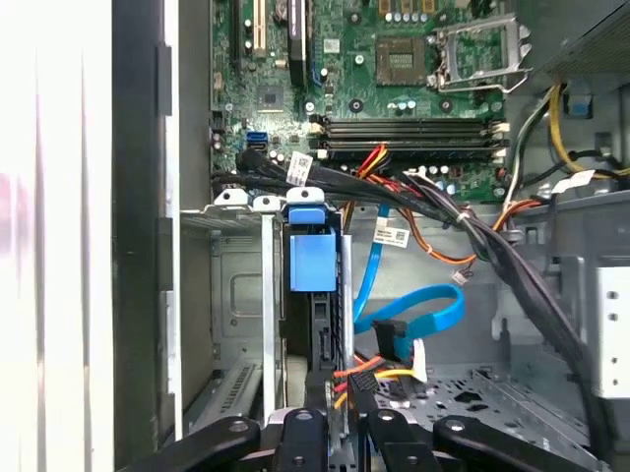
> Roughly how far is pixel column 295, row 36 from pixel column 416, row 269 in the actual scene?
~205 mm
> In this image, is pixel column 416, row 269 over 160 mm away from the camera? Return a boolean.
true
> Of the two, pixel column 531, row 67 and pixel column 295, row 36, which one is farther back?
pixel column 531, row 67
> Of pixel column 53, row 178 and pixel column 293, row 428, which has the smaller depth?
pixel column 293, row 428
